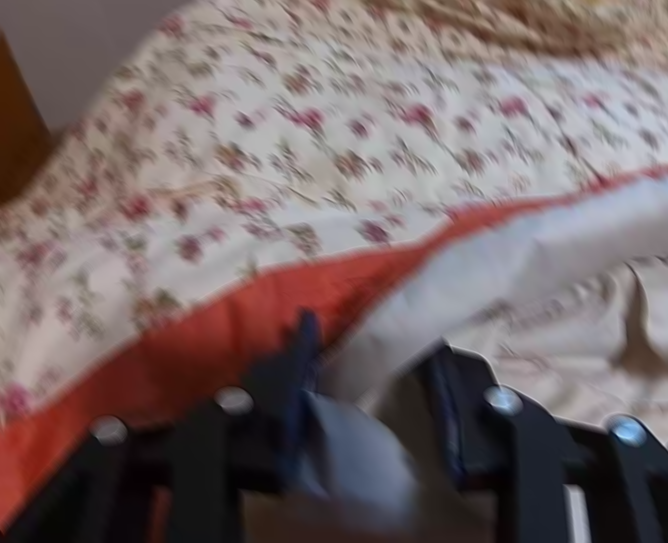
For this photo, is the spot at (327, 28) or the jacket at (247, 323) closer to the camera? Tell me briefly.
Closer: the jacket at (247, 323)

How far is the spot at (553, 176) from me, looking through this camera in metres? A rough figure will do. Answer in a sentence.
I'd estimate 0.31 metres.

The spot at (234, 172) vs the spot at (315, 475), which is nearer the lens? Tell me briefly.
Should be the spot at (315, 475).

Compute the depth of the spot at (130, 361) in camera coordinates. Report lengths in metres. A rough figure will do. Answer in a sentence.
The camera is 0.14 metres from the spot at (130, 361).

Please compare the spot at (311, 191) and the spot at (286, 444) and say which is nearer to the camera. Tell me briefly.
Closer: the spot at (286, 444)

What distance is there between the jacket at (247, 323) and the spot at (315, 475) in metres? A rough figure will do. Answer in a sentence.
They're about 0.08 metres apart.

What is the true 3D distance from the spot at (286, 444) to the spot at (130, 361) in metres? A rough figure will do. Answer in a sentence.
The distance is about 0.10 metres.

